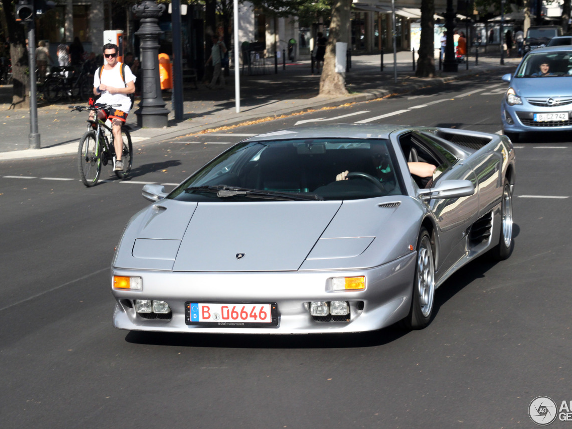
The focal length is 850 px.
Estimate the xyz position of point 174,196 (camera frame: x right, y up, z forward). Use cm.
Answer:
(-74, 12, 565)

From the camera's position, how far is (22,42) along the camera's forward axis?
78.3 feet

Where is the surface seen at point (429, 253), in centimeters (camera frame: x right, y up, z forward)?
(90, -24, 532)

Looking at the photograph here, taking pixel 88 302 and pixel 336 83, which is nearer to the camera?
pixel 88 302

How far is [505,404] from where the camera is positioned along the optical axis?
4.03 meters

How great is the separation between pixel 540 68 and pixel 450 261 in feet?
37.5

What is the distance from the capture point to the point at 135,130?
19588mm

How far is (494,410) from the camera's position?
396 cm

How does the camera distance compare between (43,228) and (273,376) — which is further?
(43,228)

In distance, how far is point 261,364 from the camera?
15.3 ft

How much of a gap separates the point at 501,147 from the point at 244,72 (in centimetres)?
3496

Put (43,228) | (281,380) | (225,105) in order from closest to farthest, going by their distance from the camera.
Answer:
(281,380), (43,228), (225,105)

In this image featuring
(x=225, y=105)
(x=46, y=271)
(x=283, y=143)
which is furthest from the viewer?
(x=225, y=105)

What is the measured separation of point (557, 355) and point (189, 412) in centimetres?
208

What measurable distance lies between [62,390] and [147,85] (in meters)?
15.7

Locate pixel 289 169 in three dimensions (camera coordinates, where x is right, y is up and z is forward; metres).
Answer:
(0.02, 0.30, 5.71)

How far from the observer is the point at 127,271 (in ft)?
15.8

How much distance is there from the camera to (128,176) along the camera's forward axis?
13.0 metres

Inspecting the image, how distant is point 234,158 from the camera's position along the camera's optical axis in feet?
19.8

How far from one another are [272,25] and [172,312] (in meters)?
55.1

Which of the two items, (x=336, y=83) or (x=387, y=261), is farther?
(x=336, y=83)

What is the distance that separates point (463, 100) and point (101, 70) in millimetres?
14618

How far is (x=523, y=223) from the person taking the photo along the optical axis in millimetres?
8726
